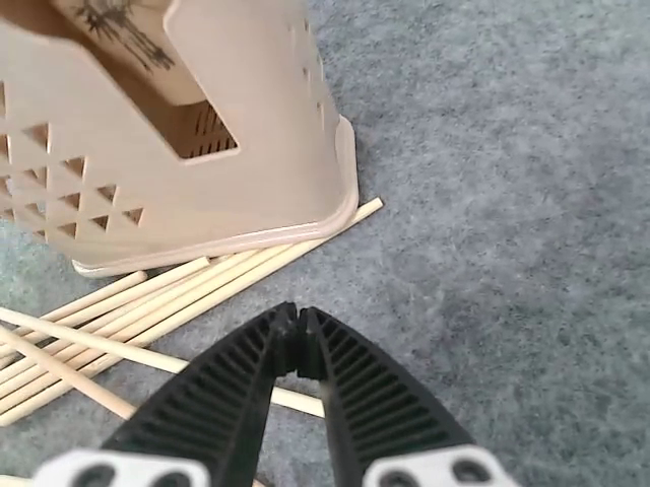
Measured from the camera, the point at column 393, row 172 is 20.5 centimeters away.
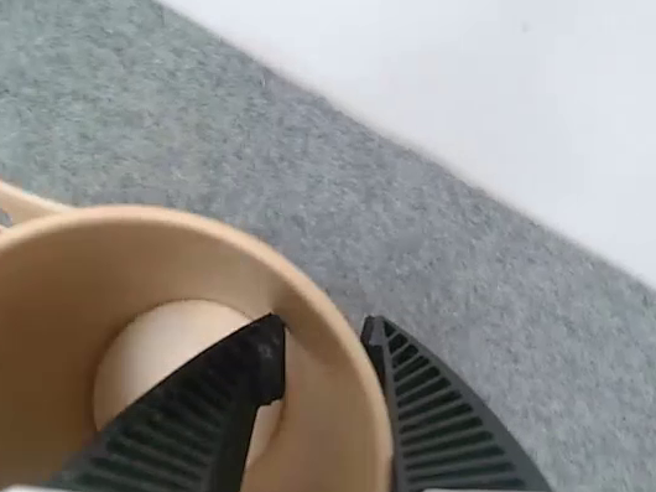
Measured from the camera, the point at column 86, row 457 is 8.4 centimeters away.
